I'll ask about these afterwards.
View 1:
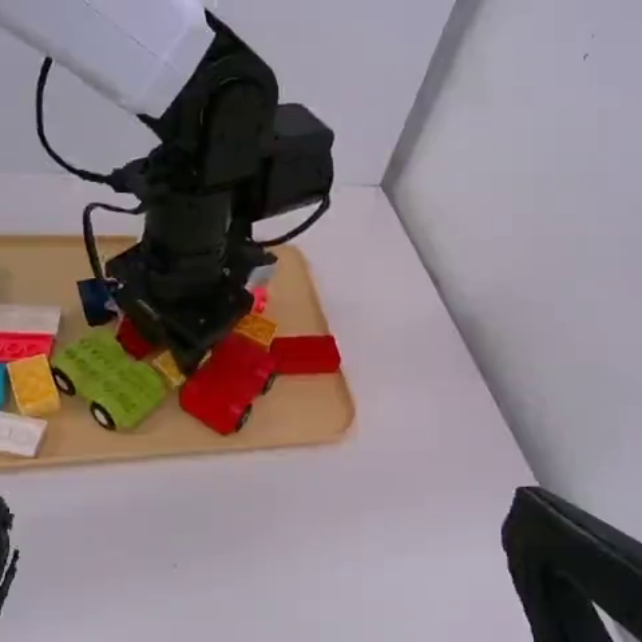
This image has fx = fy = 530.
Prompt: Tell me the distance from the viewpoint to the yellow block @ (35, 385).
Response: 0.44 m

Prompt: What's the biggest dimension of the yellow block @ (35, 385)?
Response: 0.05 m

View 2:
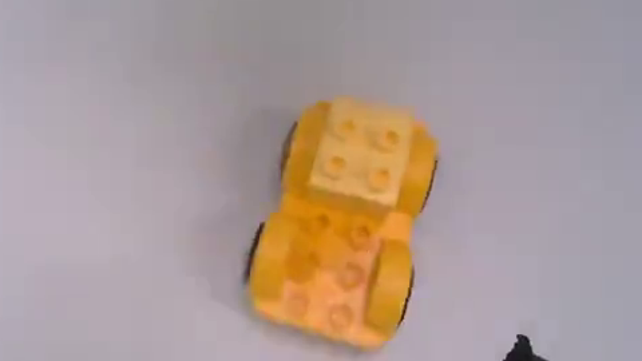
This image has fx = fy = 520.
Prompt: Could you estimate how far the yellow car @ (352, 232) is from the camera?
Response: 0.20 m

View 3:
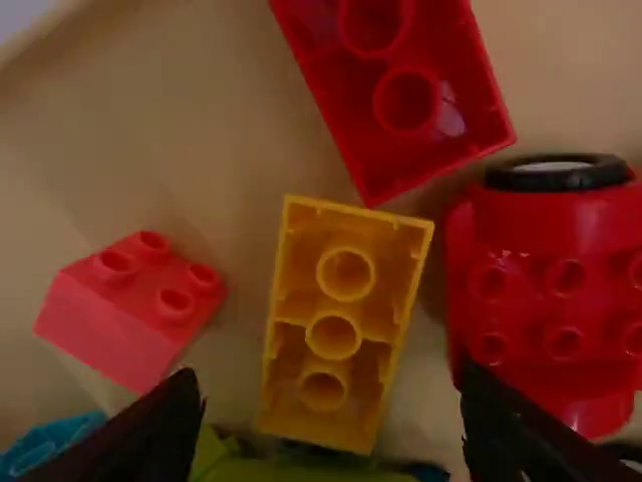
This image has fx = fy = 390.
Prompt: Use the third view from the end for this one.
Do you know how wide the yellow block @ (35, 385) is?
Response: 0.03 m

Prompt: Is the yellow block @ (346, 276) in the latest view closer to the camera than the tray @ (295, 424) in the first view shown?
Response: Yes

